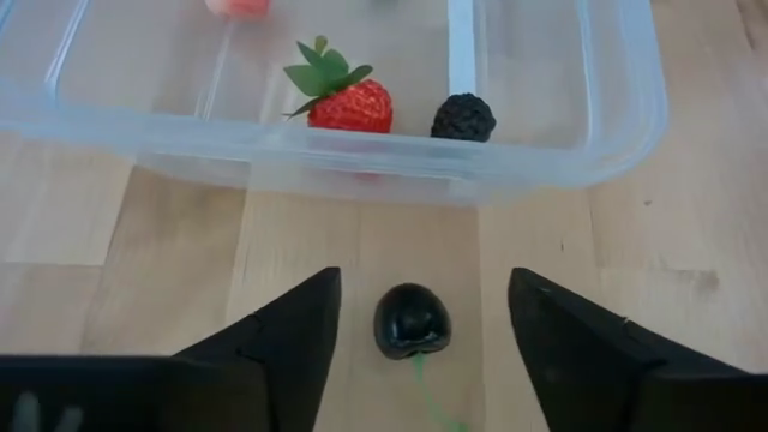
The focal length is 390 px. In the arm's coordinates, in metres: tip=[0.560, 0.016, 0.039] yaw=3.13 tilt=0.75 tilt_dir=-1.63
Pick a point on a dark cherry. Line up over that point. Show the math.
Dark cherry: pixel (412, 321)
Going straight down, the gripper lands at: (415, 302)
Gap right in the image ≈ -0.002 m
Gap up in the image ≈ -0.006 m
Image right, in the arm's axes = (cos(yaw), sin(yaw)) = (cos(3.13), sin(3.13)) = (-1.000, 0.012)
Image up, in the arm's axes = (-sin(yaw), cos(yaw)) = (-0.012, -1.000)
Move = gap right × image right + gap up × image up = -0.002 × (-1.000, 0.012) + (-0.006) × (-0.012, -1.000) = (0.002, 0.006) m
New position = tip + move = (0.560, 0.016) + (0.002, 0.006) = (0.562, 0.022) m
Length of the move = √(0.002² + 0.006²) = 0.006 m
Lined up before moving (within 0.02 m)? 0.006 < 0.02, so yes
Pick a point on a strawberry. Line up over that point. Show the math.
Strawberry: pixel (348, 99)
Going straight down, the gripper lands at: (415, 302)
Gap right in the image ≈ -0.024 m
Gap up in the image ≈ 0.068 m
Image right, in the arm's axes = (cos(yaw), sin(yaw)) = (cos(3.13), sin(3.13)) = (-1.000, 0.012)
Image up, in the arm's axes = (-sin(yaw), cos(yaw)) = (-0.012, -1.000)
Move = gap right × image right + gap up × image up = -0.024 × (-1.000, 0.012) + 0.068 × (-0.012, -1.000) = (0.023, -0.068) m
New position = tip + move = (0.560, 0.016) + (0.023, -0.068) = (0.583, -0.052) m
Length of the move = √(0.023² + (-0.068)²) = 0.072 m
Lined up before moving (within 0.02 m)? 0.072 ≥ 0.02, so no
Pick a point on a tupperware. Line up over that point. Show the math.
Tupperware: pixel (624, 108)
Going straight down, the gripper lands at: (415, 302)
Gap right in the image ≈ 0.049 m
Gap up in the image ≈ 0.039 m
Image right, in the arm's axes = (cos(yaw), sin(yaw)) = (cos(3.13), sin(3.13)) = (-1.000, 0.012)
Image up, in the arm's axes = (-sin(yaw), cos(yaw)) = (-0.012, -1.000)
Move = gap right × image right + gap up × image up = 0.049 × (-1.000, 0.012) + 0.039 × (-0.012, -1.000) = (-0.049, -0.038) m
New position = tip + move = (0.560, 0.016) + (-0.049, -0.038) = (0.511, -0.022) m
Length of the move = √((-0.049)² + (-0.038)²) = 0.062 m
Lined up before moving (within 0.02 m)? 0.062 ≥ 0.02, so no
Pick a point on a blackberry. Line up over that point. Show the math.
Blackberry: pixel (463, 117)
Going straight down, the gripper lands at: (415, 302)
Gap right in the image ≈ 0.018 m
Gap up in the image ≈ 0.065 m
Image right, in the arm's axes = (cos(yaw), sin(yaw)) = (cos(3.13), sin(3.13)) = (-1.000, 0.012)
Image up, in the arm's axes = (-sin(yaw), cos(yaw)) = (-0.012, -1.000)
Move = gap right × image right + gap up × image up = 0.018 × (-1.000, 0.012) + 0.065 × (-0.012, -1.000) = (-0.019, -0.065) m
New position = tip + move = (0.560, 0.016) + (-0.019, -0.065) = (0.541, -0.049) m
Length of the move = √((-0.019)² + (-0.065)²) = 0.068 m
Lined up before moving (within 0.02 m)? 0.068 ≥ 0.02, so no
